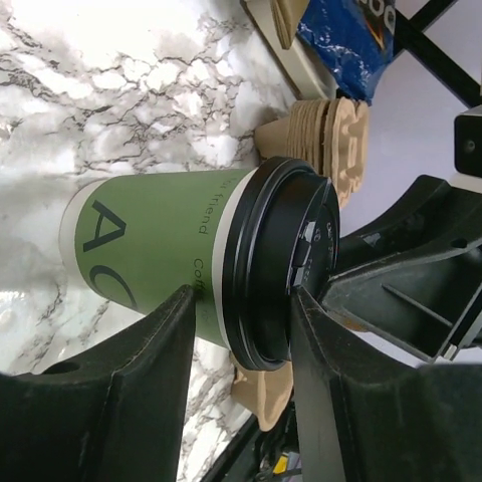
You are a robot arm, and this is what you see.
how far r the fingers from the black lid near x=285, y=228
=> Around 3.2 cm to the black lid near x=285, y=228.
